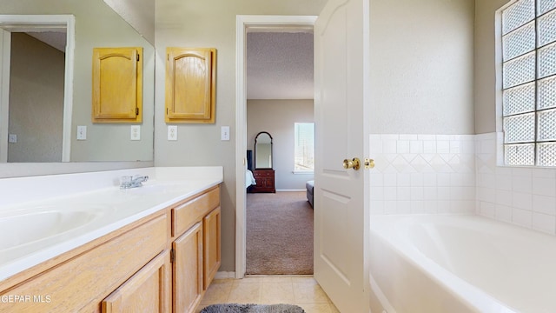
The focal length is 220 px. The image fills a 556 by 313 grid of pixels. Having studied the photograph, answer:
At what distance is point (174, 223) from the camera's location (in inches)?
38.5

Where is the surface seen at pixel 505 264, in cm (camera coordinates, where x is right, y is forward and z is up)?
(123, 119, -59)

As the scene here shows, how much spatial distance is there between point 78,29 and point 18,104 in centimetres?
54

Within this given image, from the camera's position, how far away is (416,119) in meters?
1.71

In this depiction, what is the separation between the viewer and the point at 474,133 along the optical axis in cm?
170

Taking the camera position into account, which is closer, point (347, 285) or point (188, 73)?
point (347, 285)

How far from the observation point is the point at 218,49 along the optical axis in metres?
1.77

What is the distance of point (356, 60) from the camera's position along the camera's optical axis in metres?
1.22

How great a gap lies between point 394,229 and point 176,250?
124 cm

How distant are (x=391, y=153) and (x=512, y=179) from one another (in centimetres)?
73

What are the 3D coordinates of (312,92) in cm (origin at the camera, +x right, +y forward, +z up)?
(87, 557, 163)

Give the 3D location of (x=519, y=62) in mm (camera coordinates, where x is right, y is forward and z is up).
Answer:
(1587, 1441, 621)

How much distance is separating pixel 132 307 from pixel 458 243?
1741 mm

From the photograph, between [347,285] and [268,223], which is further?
[268,223]

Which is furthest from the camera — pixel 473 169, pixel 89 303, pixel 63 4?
pixel 473 169

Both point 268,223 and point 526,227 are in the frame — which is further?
point 268,223

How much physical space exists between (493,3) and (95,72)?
106 inches

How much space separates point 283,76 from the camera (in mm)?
4500

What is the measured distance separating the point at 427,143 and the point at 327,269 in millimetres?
1218

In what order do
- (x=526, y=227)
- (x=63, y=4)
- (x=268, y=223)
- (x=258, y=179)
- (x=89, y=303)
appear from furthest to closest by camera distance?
(x=258, y=179)
(x=268, y=223)
(x=526, y=227)
(x=63, y=4)
(x=89, y=303)

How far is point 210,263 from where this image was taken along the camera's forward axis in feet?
4.75

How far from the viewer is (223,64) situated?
1.77 metres

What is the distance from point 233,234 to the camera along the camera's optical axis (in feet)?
5.79
